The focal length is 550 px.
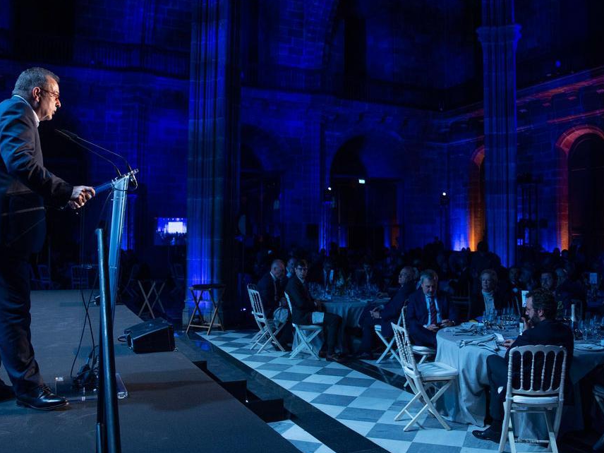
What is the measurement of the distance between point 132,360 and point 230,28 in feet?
28.3

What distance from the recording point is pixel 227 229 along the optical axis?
35.7ft

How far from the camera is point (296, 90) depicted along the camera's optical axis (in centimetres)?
2050

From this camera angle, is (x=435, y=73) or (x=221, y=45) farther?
(x=435, y=73)

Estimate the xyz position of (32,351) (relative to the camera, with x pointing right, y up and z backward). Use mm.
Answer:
(-1346, -623, -2789)

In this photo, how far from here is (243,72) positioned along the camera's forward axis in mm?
19907

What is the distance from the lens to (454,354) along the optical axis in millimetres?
5538

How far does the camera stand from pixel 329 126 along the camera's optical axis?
860 inches

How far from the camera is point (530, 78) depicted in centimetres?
1923

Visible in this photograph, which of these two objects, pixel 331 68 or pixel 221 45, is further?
pixel 331 68

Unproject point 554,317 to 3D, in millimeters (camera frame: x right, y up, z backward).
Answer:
(2173, -781, -4651)

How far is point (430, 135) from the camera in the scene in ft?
78.1

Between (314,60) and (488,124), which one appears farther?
(314,60)

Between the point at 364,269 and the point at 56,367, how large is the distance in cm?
845

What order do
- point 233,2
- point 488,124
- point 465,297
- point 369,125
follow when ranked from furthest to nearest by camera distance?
point 369,125 → point 488,124 → point 233,2 → point 465,297

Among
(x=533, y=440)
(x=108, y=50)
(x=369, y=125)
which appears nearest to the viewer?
(x=533, y=440)

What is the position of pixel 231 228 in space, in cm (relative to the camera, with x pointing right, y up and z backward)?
(-139, -3, -1095)

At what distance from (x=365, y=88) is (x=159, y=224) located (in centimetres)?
989

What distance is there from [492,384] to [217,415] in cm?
322

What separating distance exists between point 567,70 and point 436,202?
7.99 meters

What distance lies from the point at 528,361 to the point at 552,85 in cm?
1622

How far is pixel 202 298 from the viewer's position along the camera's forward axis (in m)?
11.0

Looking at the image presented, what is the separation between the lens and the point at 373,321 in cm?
850
